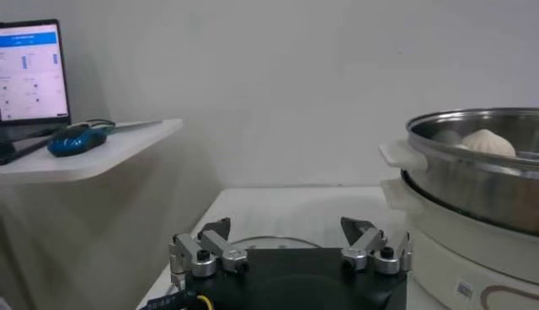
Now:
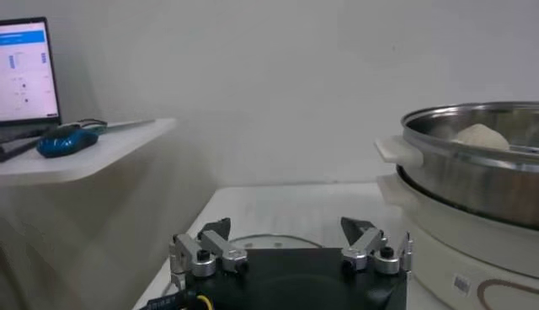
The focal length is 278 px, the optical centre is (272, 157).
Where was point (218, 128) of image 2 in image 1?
[224, 130]
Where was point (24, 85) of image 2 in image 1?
[35, 85]
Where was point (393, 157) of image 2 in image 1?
[398, 161]
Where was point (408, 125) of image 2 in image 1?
[412, 129]
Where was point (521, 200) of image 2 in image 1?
[525, 207]
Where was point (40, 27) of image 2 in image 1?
[52, 29]
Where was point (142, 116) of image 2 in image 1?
[149, 117]
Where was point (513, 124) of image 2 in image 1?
[519, 130]
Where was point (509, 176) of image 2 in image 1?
[514, 183]
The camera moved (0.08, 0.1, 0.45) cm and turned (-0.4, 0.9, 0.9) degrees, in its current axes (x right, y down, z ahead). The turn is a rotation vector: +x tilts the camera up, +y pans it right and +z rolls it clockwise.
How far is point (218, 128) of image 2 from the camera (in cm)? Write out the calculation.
In image 1: (224, 130)
Lens distortion: small
Corrected for the turn = (224, 130) rotated by (0.4, -0.9, -0.9) degrees = (219, 129)
Parallax in x = 219 - 218 = 1 px, too small to triangulate
Depth: about 72.4 cm
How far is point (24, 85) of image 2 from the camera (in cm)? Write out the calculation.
In image 1: (35, 85)
Lens distortion: small
Corrected for the turn = (35, 85) rotated by (0.4, -0.9, -0.9) degrees = (26, 86)
Parallax in x = 26 - 24 = 2 px, too small to triangulate
Depth: about 64.9 cm
